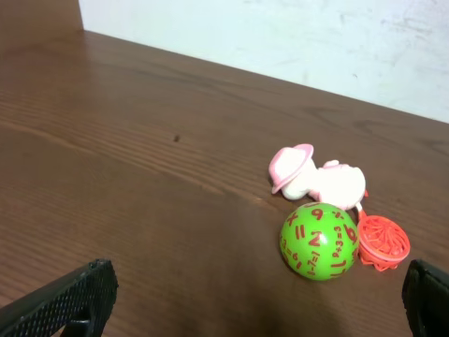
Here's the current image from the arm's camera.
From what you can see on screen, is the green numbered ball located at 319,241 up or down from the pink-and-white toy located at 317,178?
down
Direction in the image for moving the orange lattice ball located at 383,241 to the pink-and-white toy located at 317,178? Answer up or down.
up
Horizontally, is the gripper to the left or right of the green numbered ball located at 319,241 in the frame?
left
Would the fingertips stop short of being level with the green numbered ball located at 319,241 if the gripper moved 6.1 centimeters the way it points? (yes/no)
yes
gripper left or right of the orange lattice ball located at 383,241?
left
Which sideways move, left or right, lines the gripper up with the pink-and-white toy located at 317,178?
right
